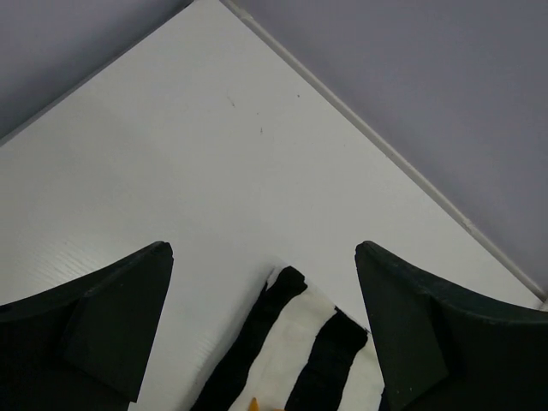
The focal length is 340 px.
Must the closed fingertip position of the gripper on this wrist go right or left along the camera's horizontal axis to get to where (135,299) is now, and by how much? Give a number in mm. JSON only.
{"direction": "left", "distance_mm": 42}

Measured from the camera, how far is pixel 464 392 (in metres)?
0.070

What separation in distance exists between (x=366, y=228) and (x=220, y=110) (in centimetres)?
26.3

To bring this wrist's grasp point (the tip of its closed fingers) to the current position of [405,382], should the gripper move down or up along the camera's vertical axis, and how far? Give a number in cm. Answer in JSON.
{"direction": "down", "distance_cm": 3.4}

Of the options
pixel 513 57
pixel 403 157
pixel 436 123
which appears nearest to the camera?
pixel 513 57

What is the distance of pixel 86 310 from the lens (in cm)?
8.4

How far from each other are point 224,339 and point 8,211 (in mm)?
230

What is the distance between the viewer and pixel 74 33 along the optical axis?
34.7 cm

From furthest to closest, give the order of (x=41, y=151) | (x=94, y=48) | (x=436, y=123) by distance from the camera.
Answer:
(x=436, y=123)
(x=94, y=48)
(x=41, y=151)

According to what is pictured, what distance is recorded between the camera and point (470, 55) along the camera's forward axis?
0.432 metres

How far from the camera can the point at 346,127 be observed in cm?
53.9

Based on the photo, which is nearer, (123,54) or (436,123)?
(123,54)

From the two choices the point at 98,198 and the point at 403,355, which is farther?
the point at 98,198

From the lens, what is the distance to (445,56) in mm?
448

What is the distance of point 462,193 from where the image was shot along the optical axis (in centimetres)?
60.4

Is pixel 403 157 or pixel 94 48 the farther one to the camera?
pixel 403 157

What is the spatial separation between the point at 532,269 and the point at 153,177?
725 mm

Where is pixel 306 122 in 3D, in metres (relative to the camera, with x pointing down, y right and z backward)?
(-0.130, 0.044, -0.498)

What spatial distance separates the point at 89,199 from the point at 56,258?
62 millimetres

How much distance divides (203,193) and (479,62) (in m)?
0.394

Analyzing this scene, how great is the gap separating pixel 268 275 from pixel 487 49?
15.49 inches

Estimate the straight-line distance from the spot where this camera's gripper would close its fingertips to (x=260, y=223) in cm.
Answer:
25.8

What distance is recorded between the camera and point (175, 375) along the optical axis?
1.021 feet

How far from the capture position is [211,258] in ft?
1.194

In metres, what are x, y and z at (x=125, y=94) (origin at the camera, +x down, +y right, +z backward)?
(-0.131, -0.171, -0.376)

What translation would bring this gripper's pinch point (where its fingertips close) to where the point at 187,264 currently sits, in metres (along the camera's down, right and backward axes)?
(0.040, -0.087, -0.200)

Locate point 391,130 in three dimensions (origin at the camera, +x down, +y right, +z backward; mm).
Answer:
(-137, 198, -574)
